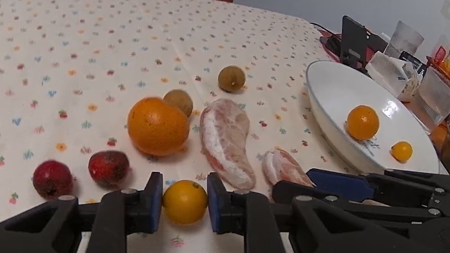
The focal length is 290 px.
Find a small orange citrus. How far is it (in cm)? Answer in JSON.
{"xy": [185, 201], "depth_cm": 13.6}
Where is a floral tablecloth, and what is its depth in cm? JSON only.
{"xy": [35, 69], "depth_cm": 24.0}
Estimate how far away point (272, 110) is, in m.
0.288
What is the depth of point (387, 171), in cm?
17.9
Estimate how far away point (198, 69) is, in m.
0.310
